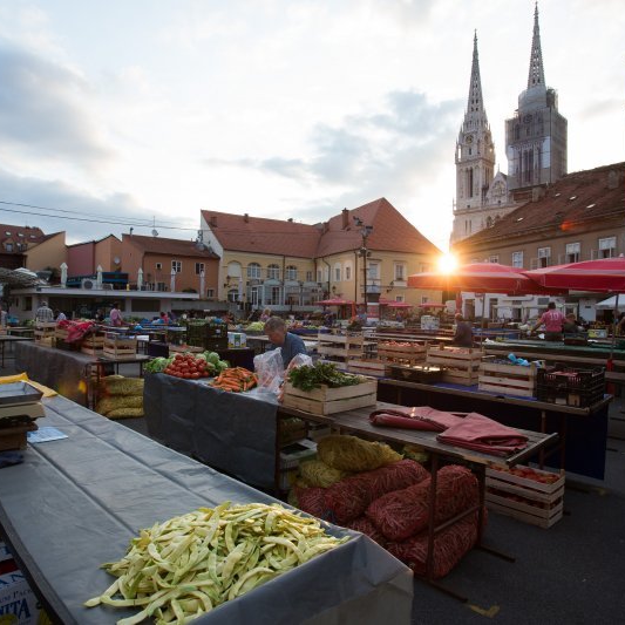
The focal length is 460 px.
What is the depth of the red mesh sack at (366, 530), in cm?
412.7
